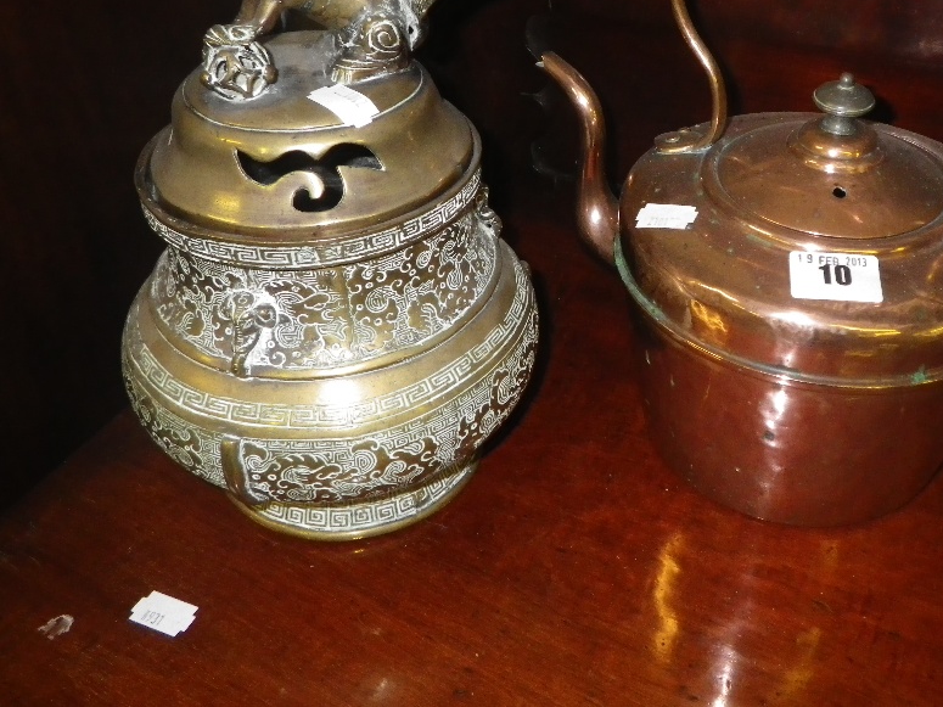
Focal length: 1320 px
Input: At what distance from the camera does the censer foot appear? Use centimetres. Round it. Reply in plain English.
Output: Approximately 66 cm.
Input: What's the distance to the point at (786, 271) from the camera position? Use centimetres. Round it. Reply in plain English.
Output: It's 58 cm away.
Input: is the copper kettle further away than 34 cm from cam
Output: Yes.
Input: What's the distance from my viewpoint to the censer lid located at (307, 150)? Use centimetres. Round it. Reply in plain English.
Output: Roughly 55 cm.
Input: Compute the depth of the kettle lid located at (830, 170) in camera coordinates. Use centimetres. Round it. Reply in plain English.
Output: It's 61 cm away.
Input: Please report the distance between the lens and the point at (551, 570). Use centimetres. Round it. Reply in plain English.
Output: Maybe 66 cm.
